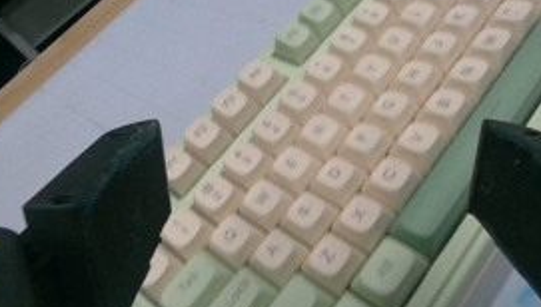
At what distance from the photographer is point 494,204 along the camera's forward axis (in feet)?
0.326

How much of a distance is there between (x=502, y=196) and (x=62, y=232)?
91mm

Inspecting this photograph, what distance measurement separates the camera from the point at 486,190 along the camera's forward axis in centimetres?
10.2

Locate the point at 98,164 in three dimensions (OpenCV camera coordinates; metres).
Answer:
(-0.033, 0.002, 0.087)

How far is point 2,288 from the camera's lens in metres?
0.063

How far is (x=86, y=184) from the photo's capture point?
80 mm

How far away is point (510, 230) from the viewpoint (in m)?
0.093

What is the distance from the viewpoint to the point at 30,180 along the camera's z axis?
0.948ft

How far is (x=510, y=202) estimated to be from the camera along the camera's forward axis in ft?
0.307

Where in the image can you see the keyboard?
(354, 184)

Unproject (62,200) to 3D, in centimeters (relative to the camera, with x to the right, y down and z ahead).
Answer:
(-3.5, 0.8, 7.6)

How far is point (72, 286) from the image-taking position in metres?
0.077
